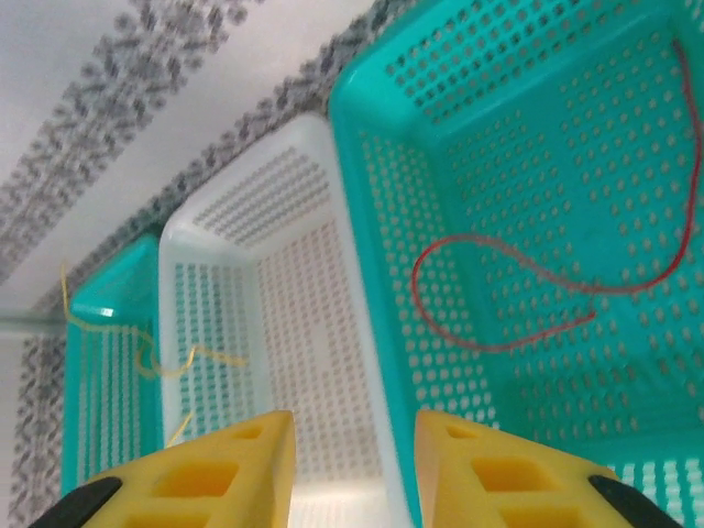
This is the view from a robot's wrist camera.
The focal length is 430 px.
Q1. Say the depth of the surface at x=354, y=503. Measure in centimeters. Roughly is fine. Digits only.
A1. 40

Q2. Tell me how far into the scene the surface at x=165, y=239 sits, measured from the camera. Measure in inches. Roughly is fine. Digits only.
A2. 19

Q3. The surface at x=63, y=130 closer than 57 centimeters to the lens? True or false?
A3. true

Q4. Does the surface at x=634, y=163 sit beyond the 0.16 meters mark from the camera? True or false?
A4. true

